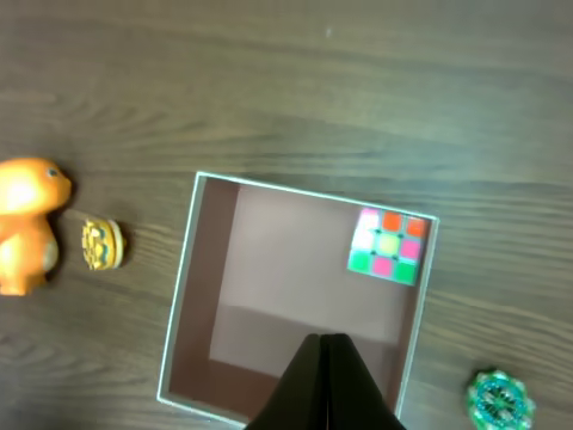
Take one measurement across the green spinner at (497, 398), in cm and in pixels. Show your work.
Real size: about 5.3 cm
Edges: (466, 398), (531, 398)
Apparent size = 531 - 466 = 65 px
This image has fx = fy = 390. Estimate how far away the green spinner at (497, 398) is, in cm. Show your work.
Distance = focal length * real size / apparent size = 390 * 5.3 / 65 = 31.8 cm
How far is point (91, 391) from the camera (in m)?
0.426
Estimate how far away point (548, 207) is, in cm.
35.2
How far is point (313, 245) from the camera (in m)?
0.386
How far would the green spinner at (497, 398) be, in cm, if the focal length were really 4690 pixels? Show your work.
Distance = focal length * real size / apparent size = 4690 * 5.3 / 65 = 382.4 cm
